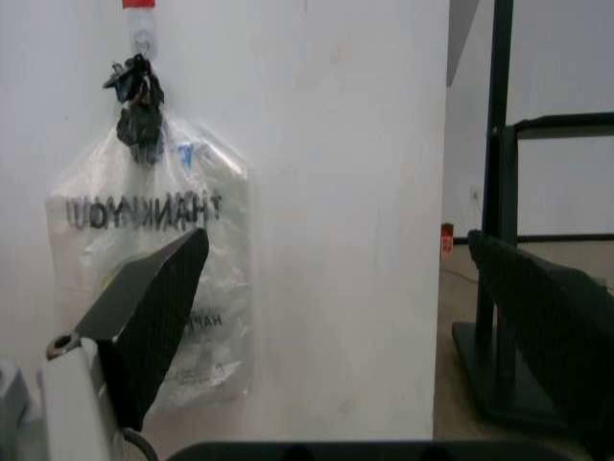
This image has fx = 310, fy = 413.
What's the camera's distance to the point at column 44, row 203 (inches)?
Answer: Around 19.6 in.
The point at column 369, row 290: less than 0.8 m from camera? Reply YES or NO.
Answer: YES
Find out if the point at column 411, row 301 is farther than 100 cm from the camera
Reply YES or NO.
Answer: NO
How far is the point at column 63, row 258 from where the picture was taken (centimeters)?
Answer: Approximately 49.5 cm.
